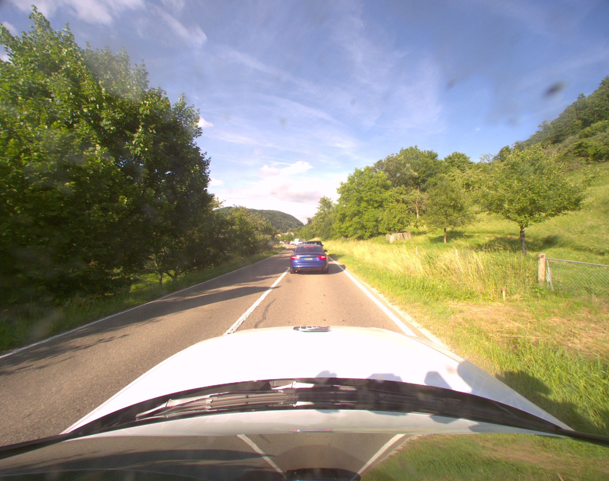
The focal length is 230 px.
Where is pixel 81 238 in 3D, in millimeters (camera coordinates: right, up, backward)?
(-5821, 7, -5830)

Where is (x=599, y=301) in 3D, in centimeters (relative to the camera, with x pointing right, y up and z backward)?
(670, -142, -524)

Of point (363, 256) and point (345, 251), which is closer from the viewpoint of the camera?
point (363, 256)

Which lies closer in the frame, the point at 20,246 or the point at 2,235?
the point at 2,235

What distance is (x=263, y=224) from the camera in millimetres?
37868

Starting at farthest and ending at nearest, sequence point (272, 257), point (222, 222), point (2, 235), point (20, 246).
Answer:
point (272, 257)
point (222, 222)
point (20, 246)
point (2, 235)

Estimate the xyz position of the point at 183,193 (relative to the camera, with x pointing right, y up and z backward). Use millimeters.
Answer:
(-4761, 1704, -8662)

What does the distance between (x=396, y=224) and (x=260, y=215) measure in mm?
20566

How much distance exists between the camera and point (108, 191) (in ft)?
19.8

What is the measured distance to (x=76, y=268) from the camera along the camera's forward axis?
5.66 meters

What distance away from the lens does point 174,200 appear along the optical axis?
345 inches

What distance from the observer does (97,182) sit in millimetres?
5915

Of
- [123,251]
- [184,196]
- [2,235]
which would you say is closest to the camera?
[2,235]

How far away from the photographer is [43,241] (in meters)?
4.94

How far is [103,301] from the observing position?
5.49 metres

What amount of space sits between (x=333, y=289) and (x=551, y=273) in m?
6.97

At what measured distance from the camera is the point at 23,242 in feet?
15.2

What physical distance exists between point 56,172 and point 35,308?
126 inches

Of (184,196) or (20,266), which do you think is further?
(184,196)

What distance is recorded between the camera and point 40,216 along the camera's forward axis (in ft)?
16.3

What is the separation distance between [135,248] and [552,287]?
12.1 meters

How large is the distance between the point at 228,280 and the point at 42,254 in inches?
206

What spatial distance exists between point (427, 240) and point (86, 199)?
22856mm
